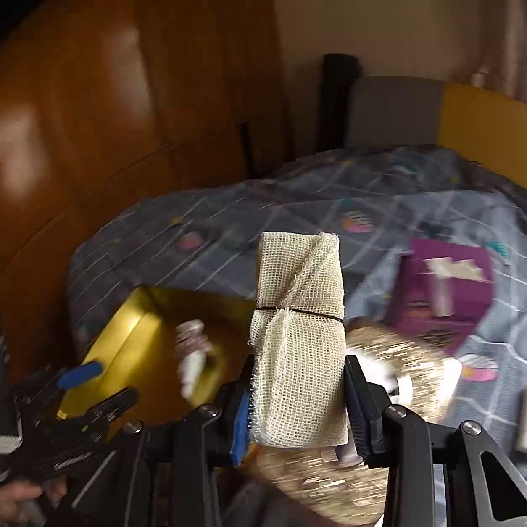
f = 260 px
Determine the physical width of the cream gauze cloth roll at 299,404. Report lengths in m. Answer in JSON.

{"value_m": 0.04}

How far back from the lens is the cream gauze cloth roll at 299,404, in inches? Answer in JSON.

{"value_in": 4}

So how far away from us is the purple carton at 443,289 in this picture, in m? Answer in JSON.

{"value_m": 0.21}

